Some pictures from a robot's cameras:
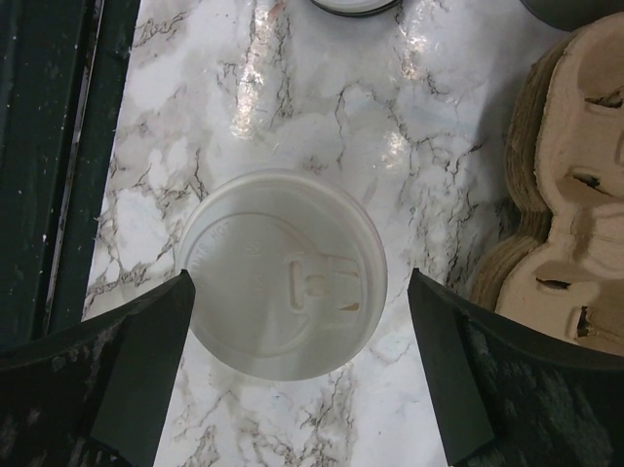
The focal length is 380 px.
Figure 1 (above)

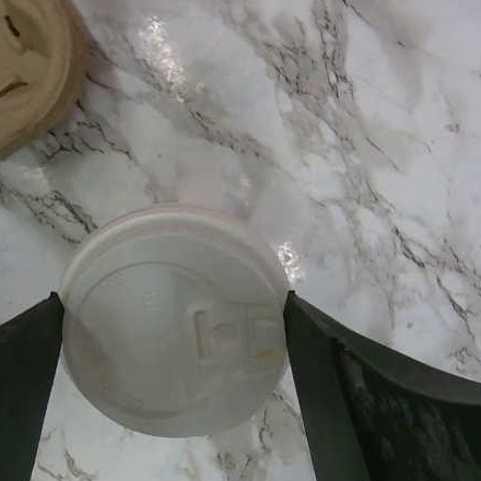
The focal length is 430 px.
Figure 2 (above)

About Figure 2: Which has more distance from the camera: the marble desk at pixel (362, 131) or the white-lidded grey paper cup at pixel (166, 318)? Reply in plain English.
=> Between the marble desk at pixel (362, 131) and the white-lidded grey paper cup at pixel (166, 318), the one that lies farther from the camera is the marble desk.
